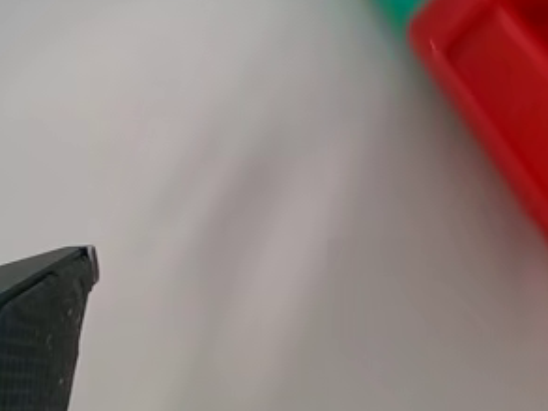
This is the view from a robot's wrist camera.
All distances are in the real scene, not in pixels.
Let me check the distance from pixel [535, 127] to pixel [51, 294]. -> roughly 13.8 cm
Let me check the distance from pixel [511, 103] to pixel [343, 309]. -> roughly 7.0 cm
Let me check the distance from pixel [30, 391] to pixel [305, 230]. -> roughly 13.7 cm
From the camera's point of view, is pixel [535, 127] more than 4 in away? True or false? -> true
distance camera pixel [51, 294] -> roughly 8.7 cm
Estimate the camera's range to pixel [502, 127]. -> roughly 19.1 cm
